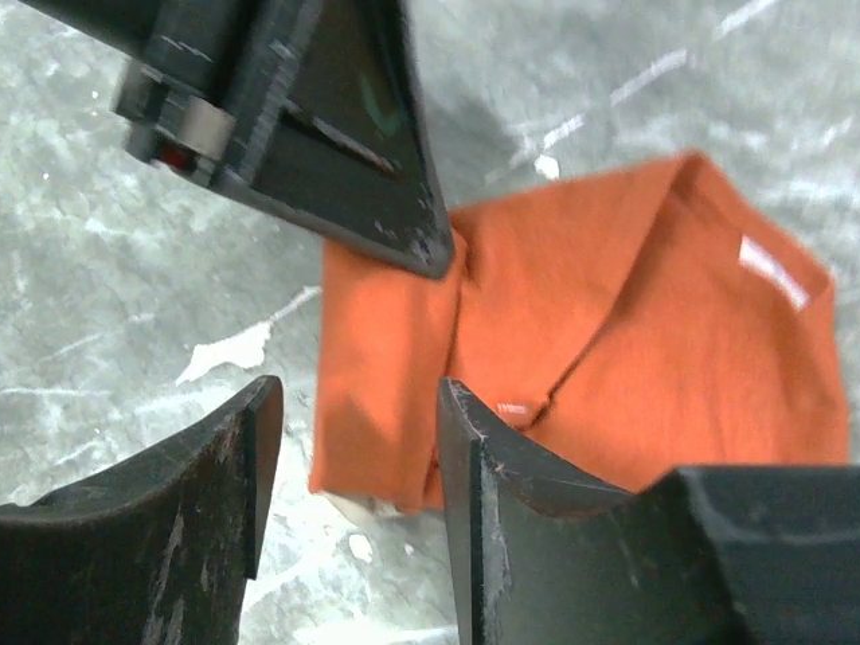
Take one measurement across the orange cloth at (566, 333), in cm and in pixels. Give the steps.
Physical size: about 14.9 cm
Edges: (319, 366), (833, 298)
Size in the image = sqrt((833 - 319)^2 + (366 - 298)^2) = 518 px
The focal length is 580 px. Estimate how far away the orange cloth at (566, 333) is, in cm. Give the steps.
Distance = focal length * physical size / size in the image = 580 * 14.9 / 518 = 16.7 cm
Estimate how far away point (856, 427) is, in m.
0.159
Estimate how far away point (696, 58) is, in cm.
20.3
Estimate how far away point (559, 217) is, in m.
0.181
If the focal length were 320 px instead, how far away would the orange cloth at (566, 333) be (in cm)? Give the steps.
Distance = focal length * physical size / size in the image = 320 * 14.9 / 518 = 9.2 cm
